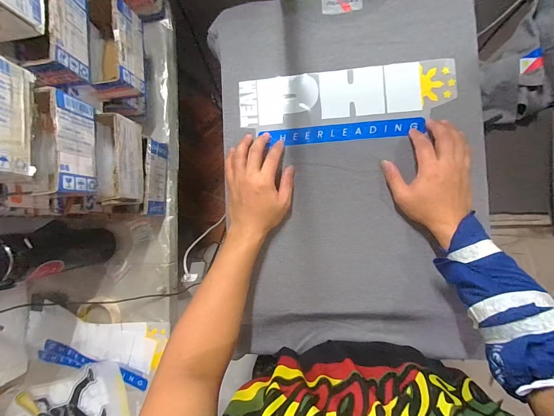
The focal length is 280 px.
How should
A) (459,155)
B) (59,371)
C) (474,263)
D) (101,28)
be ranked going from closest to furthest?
(474,263)
(459,155)
(101,28)
(59,371)

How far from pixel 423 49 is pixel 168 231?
0.59m

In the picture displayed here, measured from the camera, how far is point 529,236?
1105mm

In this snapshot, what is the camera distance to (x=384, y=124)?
446mm

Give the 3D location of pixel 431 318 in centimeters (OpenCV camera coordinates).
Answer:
(23.7, 16.9, 43.3)

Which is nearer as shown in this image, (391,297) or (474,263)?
(474,263)

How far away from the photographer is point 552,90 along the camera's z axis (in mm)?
487

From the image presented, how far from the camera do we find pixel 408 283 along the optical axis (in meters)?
0.43

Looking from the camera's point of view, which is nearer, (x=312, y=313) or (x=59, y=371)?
(x=312, y=313)

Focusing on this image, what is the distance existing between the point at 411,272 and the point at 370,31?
1.262 feet

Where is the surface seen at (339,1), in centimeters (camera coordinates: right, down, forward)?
(10.5, -34.8, 47.5)

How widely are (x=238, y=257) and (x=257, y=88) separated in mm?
280

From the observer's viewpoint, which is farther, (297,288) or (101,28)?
(101,28)

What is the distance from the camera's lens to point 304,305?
0.46 meters

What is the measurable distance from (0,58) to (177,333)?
41.6 cm

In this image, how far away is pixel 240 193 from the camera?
0.43 metres

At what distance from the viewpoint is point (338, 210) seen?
45.0 cm

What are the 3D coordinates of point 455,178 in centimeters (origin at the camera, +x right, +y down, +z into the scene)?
(24.3, -4.0, 38.4)

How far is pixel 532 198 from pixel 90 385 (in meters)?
1.04

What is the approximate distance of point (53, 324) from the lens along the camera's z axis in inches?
25.98

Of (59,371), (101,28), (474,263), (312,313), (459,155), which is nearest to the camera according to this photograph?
(474,263)

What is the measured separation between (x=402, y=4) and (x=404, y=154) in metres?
0.24

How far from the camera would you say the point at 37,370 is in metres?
0.68
